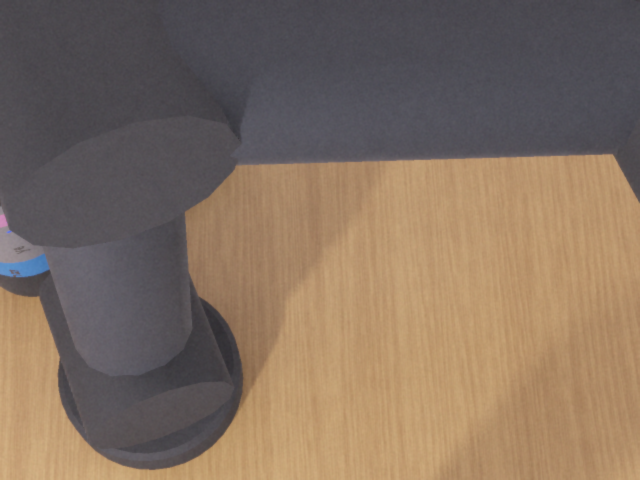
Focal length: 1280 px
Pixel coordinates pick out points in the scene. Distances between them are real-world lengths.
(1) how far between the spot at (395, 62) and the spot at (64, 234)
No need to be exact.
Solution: 6 inches
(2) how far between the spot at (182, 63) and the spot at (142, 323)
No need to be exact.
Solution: 9 inches
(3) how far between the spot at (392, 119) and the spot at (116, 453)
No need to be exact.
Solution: 16 inches
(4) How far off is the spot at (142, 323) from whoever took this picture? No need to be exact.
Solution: 25 inches
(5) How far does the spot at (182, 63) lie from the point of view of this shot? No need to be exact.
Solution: 18 inches
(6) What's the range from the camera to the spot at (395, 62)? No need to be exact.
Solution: 18 inches
